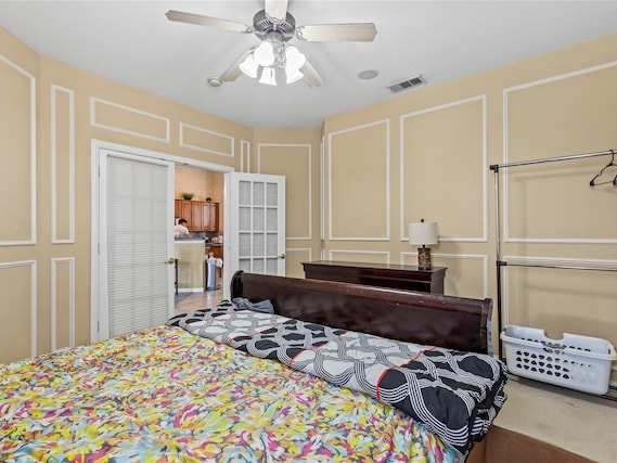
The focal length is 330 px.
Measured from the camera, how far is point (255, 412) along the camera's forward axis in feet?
3.66

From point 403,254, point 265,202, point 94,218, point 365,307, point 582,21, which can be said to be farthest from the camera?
point 265,202

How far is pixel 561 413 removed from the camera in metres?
2.23

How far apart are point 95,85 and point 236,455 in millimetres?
3531

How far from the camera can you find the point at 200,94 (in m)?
3.64

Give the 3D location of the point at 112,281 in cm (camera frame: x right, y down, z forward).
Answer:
(-193, 49, 327)

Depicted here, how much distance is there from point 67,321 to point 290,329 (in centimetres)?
232

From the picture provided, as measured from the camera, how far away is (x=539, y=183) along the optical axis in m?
2.91

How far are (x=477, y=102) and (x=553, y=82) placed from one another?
58 centimetres

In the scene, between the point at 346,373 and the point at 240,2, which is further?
the point at 240,2

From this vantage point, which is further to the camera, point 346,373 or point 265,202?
point 265,202

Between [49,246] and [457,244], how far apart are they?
3.74 metres

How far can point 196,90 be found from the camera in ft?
11.6

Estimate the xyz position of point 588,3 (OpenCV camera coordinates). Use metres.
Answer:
(1.90, -1.55, 2.30)

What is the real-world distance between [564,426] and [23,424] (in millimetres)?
2745

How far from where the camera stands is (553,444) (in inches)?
75.1

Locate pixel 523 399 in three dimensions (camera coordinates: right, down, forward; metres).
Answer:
(1.54, 1.21, 2.43)

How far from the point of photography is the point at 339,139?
168 inches

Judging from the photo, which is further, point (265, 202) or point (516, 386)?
point (265, 202)

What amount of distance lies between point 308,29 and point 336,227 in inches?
102

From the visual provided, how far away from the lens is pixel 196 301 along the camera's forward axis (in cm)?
544

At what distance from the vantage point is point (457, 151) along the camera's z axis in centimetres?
334

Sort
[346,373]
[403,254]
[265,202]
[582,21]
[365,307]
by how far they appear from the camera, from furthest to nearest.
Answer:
[265,202]
[403,254]
[582,21]
[365,307]
[346,373]
